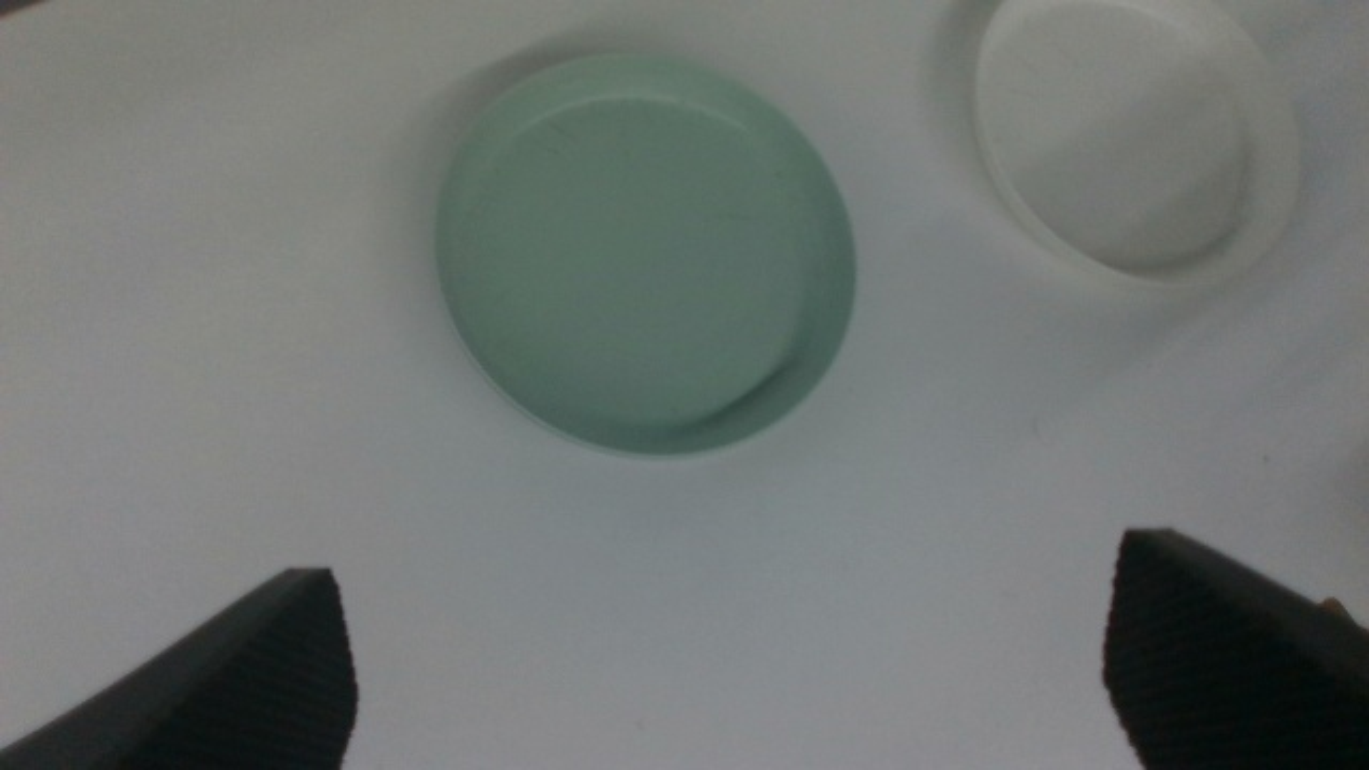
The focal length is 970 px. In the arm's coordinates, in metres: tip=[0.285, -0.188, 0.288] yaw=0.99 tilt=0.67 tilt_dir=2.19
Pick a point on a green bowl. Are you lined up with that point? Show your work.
Green bowl: pixel (644, 253)
Spot straight below the gripper: (512, 642)
Error right in the image ≈ 0.058 m
Error up in the image ≈ 0.171 m
Image right, in the arm's axes = (cos(yaw), sin(yaw)) = (cos(0.99), sin(0.99)) = (0.549, 0.836)
Image up, in the arm's axes = (-sin(yaw), cos(yaw)) = (-0.836, 0.549)
Move = error right * image right + error up * image up = 0.058 * (0.549, 0.836) + 0.171 * (-0.836, 0.549) = (-0.111, 0.142) m
Target = tip + move = (0.285, -0.188) + (-0.111, 0.142) = (0.174, -0.046) m
Distance to move = sqrt((-0.111)^2 + 0.142^2) = 0.180 m
Lined up (within 0.02 m)? 0.180 >= 0.02, so no
